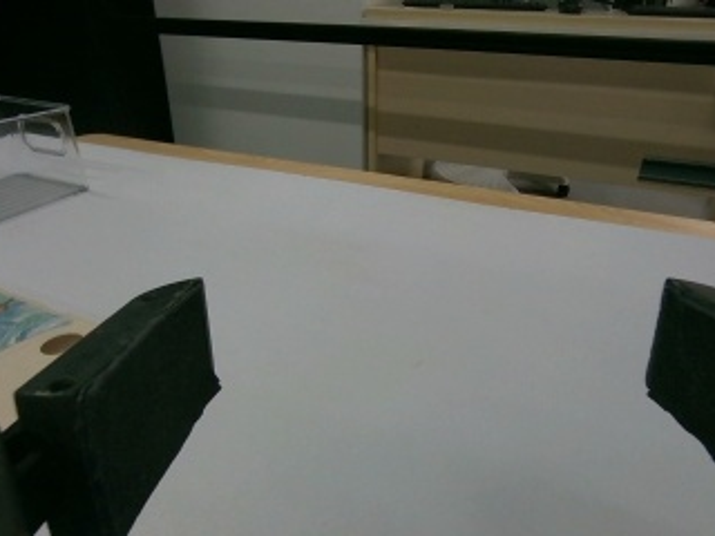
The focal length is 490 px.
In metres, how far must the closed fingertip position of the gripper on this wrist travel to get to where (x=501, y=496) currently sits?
0.107

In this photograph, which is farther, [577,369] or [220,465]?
[577,369]

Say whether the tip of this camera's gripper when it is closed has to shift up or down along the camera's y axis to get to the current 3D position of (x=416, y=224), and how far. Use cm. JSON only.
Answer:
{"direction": "up", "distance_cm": 4.1}

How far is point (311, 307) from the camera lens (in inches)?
11.26

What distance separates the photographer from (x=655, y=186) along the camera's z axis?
4.198ft

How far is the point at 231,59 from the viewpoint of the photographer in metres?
1.592

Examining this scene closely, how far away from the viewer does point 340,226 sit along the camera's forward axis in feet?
1.252

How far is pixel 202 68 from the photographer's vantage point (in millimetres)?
1651

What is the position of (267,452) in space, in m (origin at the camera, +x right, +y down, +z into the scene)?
(-0.036, 0.074, 0.196)

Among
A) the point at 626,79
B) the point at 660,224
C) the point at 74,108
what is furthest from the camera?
the point at 74,108

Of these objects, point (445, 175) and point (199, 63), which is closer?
point (199, 63)

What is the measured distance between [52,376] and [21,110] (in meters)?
0.485

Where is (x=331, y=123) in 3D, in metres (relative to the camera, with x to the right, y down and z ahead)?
(-0.079, -0.460, 1.555)

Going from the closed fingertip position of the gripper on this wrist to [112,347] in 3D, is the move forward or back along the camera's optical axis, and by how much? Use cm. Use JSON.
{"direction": "back", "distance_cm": 4.3}

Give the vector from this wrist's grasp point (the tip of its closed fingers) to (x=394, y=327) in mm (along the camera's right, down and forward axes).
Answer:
(5, 26, 155)

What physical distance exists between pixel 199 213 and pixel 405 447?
0.285 m

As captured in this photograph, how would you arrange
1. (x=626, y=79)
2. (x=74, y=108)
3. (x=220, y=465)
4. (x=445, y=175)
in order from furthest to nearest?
(x=445, y=175), (x=74, y=108), (x=626, y=79), (x=220, y=465)

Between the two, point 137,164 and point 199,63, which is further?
point 199,63

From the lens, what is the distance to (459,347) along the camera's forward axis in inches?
9.85

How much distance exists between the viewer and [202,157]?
57.9 centimetres

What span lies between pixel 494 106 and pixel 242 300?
1255mm

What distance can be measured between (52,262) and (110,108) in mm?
1331

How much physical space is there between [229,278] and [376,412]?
0.148m

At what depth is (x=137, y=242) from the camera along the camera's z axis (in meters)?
0.363

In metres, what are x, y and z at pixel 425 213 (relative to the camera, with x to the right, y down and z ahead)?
(0.057, -0.046, 0.403)

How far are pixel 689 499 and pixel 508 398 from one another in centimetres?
7.6

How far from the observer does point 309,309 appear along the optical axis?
285 mm
